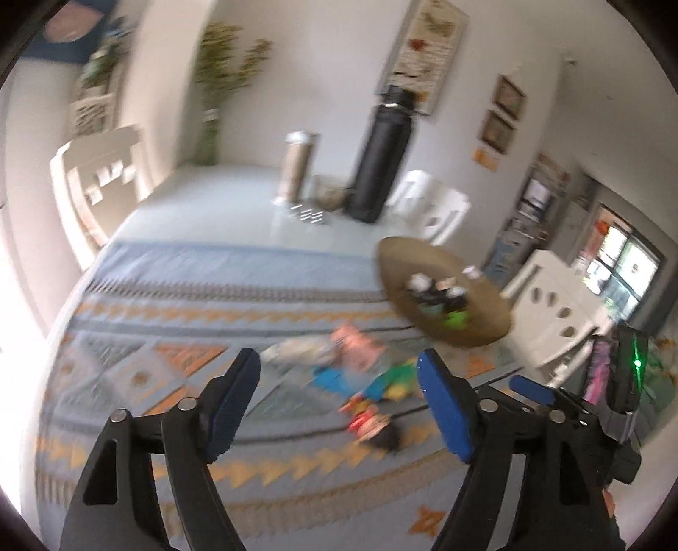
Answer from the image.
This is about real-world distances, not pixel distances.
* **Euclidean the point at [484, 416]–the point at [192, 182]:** 778mm
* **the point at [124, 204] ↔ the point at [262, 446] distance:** 700mm
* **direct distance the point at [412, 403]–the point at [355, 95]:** 1032mm
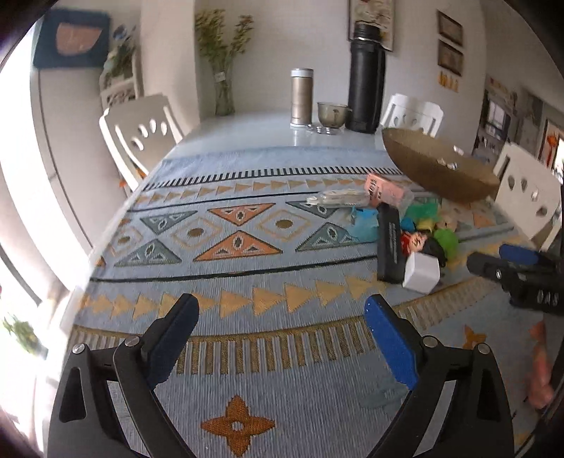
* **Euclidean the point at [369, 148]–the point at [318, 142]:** 129mm
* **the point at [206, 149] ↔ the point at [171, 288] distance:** 374mm
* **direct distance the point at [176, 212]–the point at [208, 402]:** 225mm
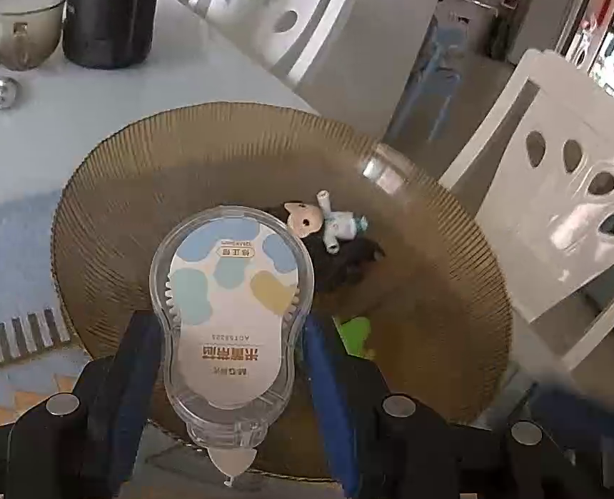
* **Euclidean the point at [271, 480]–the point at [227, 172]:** 210mm
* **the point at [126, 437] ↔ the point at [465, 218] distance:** 273mm
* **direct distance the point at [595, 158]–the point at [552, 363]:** 370mm
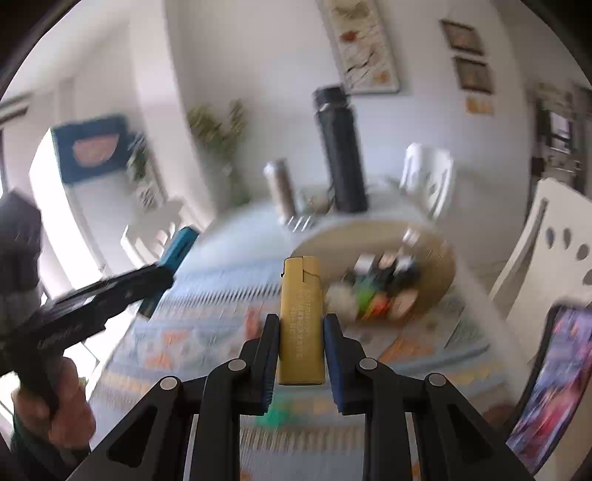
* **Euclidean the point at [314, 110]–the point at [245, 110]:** 315mm
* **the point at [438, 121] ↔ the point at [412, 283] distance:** 996mm
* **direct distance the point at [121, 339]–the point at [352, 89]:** 1213mm
